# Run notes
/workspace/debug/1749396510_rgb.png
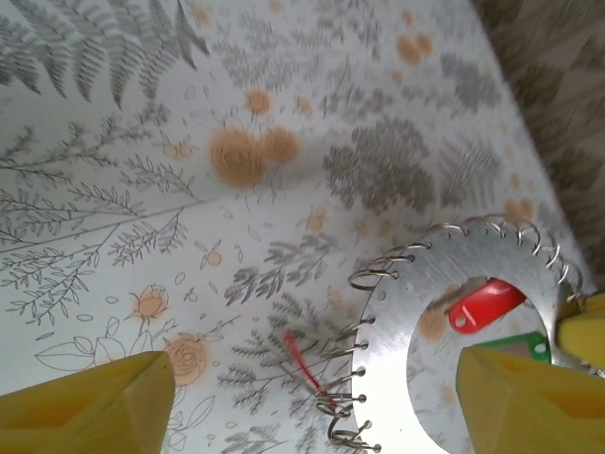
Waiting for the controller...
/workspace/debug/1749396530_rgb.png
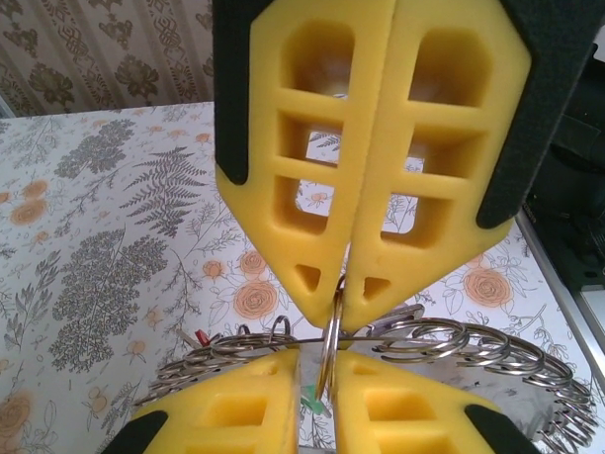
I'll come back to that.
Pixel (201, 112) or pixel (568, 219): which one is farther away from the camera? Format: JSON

{"value": "pixel (201, 112)"}

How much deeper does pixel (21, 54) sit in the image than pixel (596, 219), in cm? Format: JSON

{"value_cm": 23.1}

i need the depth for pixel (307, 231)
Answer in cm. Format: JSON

{"value_cm": 7.2}

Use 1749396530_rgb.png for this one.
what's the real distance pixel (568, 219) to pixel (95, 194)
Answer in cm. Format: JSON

{"value_cm": 50.8}

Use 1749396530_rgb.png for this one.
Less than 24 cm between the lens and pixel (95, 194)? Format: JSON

{"value": false}

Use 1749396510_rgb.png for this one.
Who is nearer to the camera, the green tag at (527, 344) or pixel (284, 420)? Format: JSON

{"value": "green tag at (527, 344)"}

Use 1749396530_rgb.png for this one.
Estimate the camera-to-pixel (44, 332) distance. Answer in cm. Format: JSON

{"value_cm": 33.9}

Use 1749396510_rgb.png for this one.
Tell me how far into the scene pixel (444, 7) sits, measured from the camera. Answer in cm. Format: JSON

{"value_cm": 52.9}

